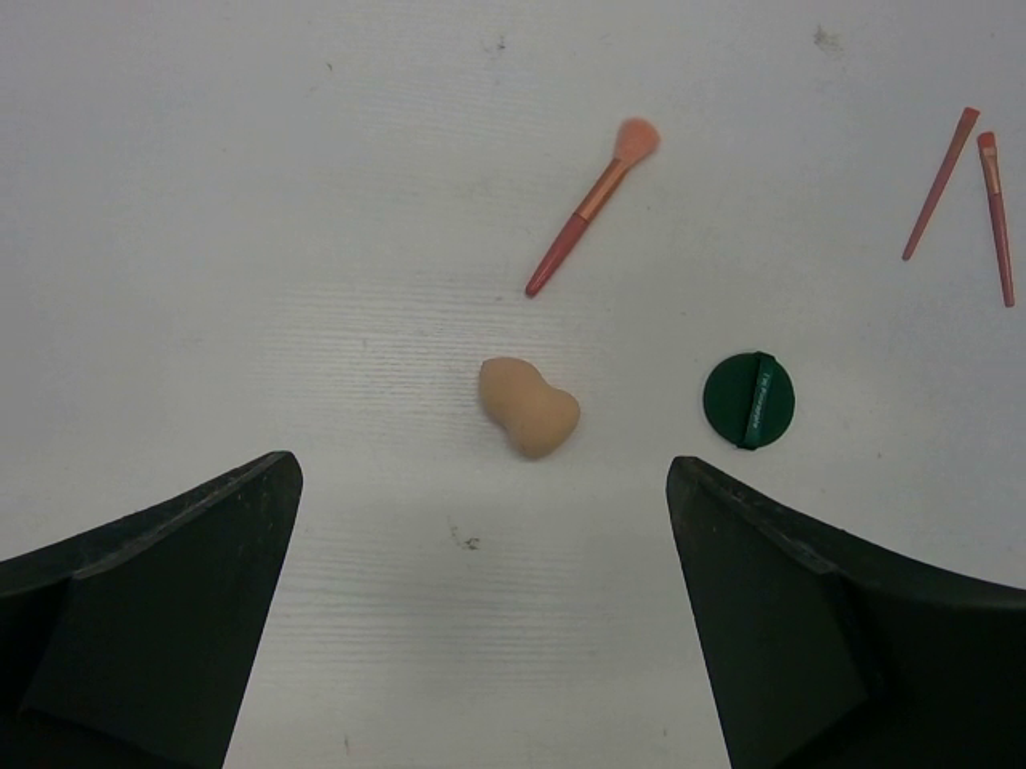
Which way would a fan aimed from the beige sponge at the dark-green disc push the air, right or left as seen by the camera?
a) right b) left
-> a)
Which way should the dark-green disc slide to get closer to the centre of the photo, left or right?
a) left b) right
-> a)
